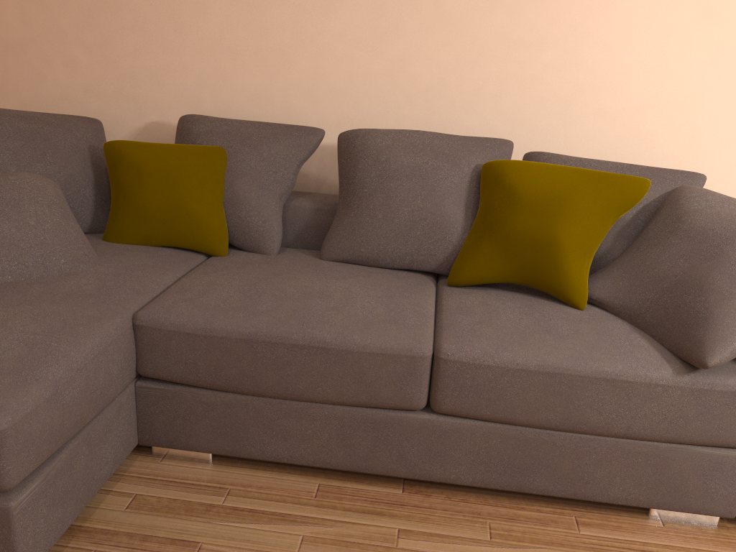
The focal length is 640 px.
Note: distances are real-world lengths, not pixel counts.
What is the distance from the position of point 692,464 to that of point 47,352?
197 cm

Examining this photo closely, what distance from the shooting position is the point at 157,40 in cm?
323

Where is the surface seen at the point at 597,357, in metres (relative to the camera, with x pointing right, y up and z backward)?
(0.71, -0.25, -1.98)

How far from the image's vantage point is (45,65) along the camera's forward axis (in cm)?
334

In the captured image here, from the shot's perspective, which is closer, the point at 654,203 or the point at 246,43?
the point at 654,203

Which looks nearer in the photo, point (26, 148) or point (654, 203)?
point (654, 203)

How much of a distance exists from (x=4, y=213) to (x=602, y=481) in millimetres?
2241

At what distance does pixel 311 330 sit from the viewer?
205 cm

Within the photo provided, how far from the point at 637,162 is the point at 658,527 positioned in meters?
1.78

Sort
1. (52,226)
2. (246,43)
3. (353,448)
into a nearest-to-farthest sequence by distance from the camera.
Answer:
(353,448) → (52,226) → (246,43)

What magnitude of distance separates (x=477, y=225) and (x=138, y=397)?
142cm

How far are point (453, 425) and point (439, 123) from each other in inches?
66.1

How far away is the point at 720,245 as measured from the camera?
2.06m

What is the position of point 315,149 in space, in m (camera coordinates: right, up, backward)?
(-0.24, 0.59, -2.95)

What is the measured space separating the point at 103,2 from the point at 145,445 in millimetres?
2239

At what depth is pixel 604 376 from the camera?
195cm

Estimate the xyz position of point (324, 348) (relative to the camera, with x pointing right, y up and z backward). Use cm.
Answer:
(-14, -23, -203)

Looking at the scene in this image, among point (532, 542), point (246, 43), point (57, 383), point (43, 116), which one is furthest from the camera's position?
point (246, 43)

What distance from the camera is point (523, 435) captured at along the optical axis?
2.05 meters

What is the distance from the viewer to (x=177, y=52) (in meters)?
3.24

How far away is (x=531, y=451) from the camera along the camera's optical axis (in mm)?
2065

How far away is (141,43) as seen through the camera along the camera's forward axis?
10.6 feet

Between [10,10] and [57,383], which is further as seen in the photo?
[10,10]
